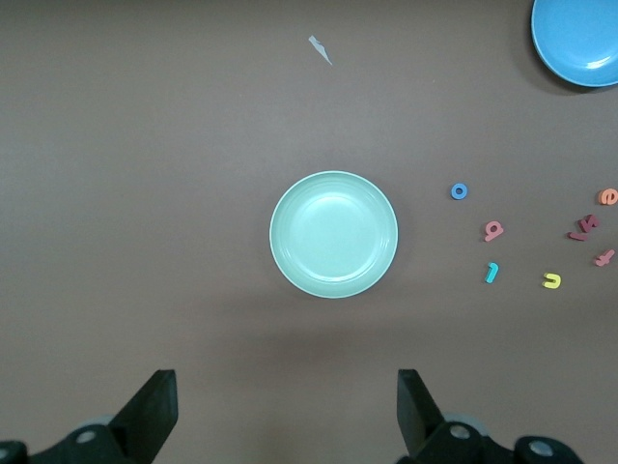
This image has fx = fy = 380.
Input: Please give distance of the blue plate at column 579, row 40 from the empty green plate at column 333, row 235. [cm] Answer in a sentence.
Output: Measured in 3D, the distance from the blue plate at column 579, row 40 to the empty green plate at column 333, row 235 is 47.4 centimetres.
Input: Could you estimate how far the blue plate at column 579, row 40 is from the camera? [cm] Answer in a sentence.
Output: The camera's distance to the blue plate at column 579, row 40 comes out to 56.1 centimetres.
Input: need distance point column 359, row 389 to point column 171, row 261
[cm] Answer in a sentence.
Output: The distance of point column 359, row 389 from point column 171, row 261 is about 37.8 centimetres.
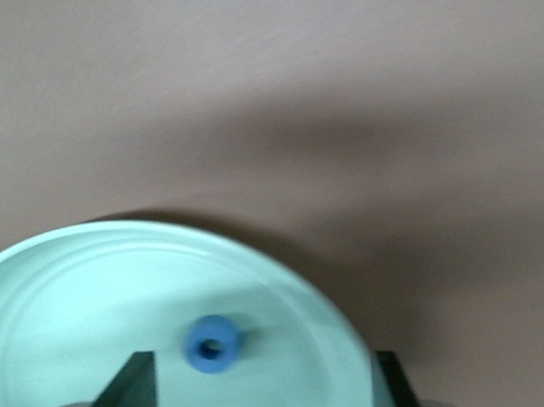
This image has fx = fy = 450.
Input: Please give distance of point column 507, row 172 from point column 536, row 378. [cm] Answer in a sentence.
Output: Measured in 3D, the distance from point column 507, row 172 to point column 536, row 378 is 9.9 centimetres.
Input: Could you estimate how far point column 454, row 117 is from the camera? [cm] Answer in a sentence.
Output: The camera's distance to point column 454, row 117 comes out to 16.8 centimetres.
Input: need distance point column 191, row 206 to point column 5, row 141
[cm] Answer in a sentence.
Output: The distance of point column 191, row 206 from point column 5, row 141 is about 7.9 centimetres.
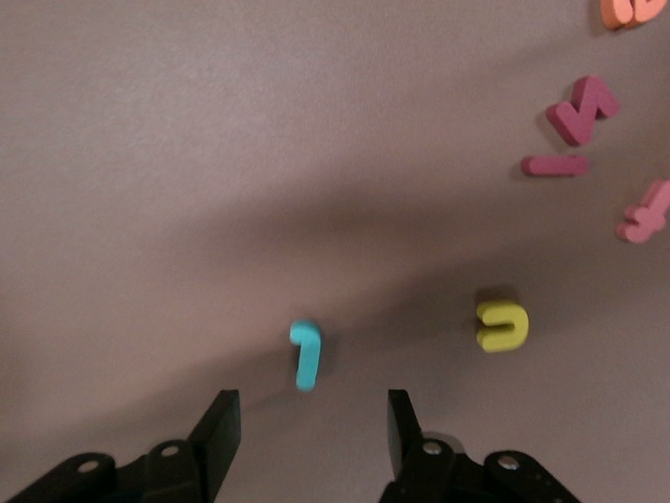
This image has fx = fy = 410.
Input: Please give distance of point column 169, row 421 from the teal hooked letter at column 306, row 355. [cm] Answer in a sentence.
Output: Measured in 3D, the distance from point column 169, row 421 to the teal hooked letter at column 306, row 355 is 7.8 centimetres.
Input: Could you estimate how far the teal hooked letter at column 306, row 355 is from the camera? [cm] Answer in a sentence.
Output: The camera's distance to the teal hooked letter at column 306, row 355 comes out to 19.2 centimetres.
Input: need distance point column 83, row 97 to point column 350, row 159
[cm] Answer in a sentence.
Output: The distance of point column 83, row 97 from point column 350, row 159 is about 11.3 centimetres.
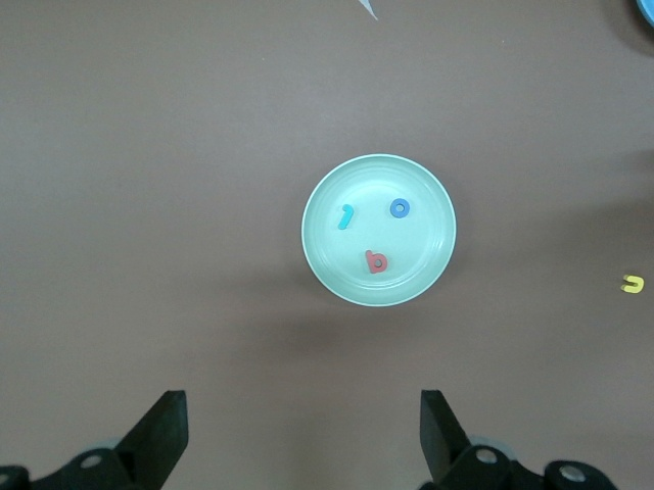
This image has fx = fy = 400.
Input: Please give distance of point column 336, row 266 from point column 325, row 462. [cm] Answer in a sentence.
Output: Measured in 3D, the distance from point column 336, row 266 to point column 325, row 462 is 30.4 centimetres.
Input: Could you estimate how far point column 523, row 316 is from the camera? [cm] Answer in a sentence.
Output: The camera's distance to point column 523, row 316 comes out to 55.1 centimetres.
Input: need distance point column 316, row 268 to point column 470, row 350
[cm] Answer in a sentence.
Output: The distance of point column 316, row 268 from point column 470, row 350 is about 25.1 centimetres.
